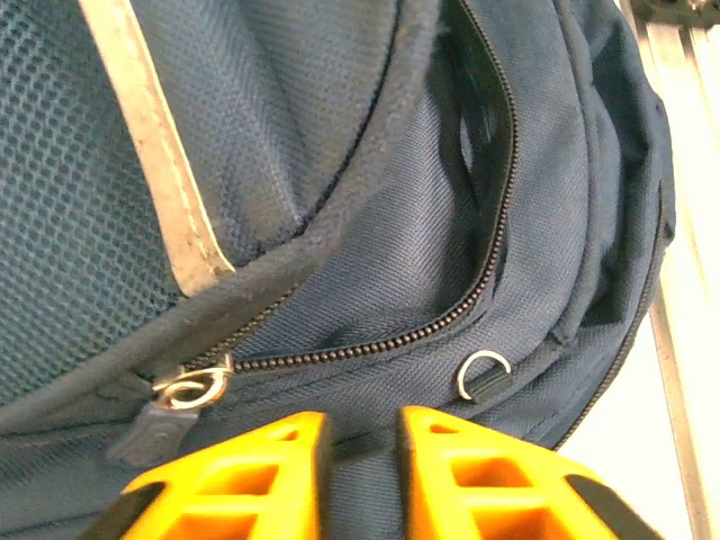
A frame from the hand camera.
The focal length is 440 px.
Q: Would you say the point at x=594, y=421 or the point at x=678, y=43 is farther from the camera? Answer in a sentence.
A: Between the point at x=594, y=421 and the point at x=678, y=43, the one lying at greater depth is the point at x=678, y=43.
Q: How far is the point at x=659, y=500 from the point at x=594, y=421? Answer in a sentence.
A: The point at x=594, y=421 lies at a distance from the point at x=659, y=500 of about 4.0 cm.
Q: Depth reading at the point at x=653, y=314? Answer in a sentence.
A: The camera is separated from the point at x=653, y=314 by 21.1 cm.
Q: The point at x=691, y=63 nearer to the lens than the point at x=59, y=484? Reply YES or NO.
A: NO
Q: depth from camera for the point at x=682, y=212
Answer in a sentence.
A: The distance between the lens and the point at x=682, y=212 is 23.3 cm.
Q: Given 10 cm, is the point at x=659, y=500 nearer the camera than that? Reply YES or NO.
A: NO
